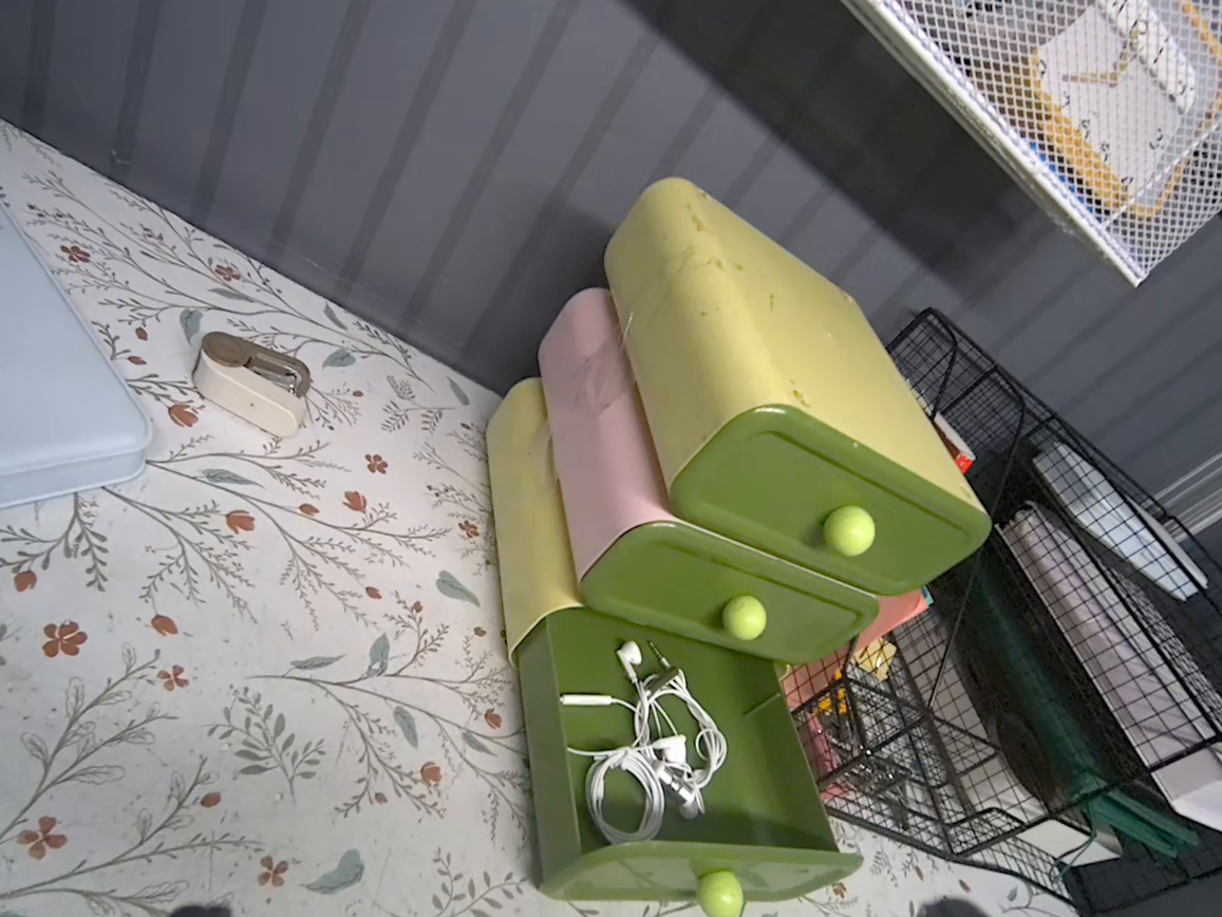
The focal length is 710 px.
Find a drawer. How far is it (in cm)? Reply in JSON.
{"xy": [792, 432], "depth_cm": 31.2}
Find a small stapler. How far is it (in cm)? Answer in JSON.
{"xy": [250, 379], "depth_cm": 42.4}
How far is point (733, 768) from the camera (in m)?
0.488
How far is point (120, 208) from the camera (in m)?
0.485
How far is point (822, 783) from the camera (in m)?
0.496
